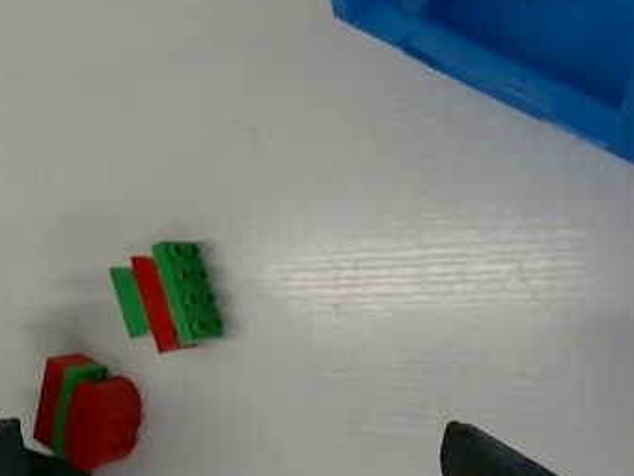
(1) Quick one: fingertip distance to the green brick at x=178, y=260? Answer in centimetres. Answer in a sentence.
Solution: From the fingertips, the distance to the green brick at x=178, y=260 comes to 30.7 centimetres.
